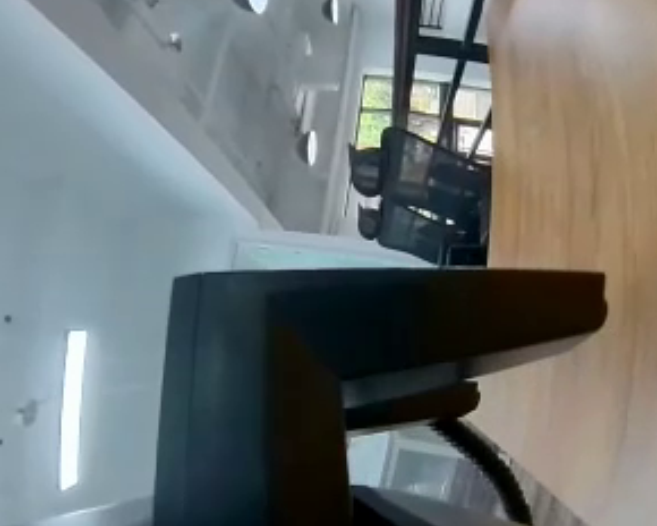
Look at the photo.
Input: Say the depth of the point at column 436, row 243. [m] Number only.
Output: 2.25
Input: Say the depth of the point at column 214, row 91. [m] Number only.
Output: 4.12
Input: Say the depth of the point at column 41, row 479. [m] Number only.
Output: 2.04
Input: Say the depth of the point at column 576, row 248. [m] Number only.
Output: 0.36
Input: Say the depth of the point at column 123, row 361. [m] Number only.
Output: 2.87
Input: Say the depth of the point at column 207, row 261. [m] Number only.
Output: 3.25
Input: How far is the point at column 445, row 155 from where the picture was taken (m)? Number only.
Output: 1.37
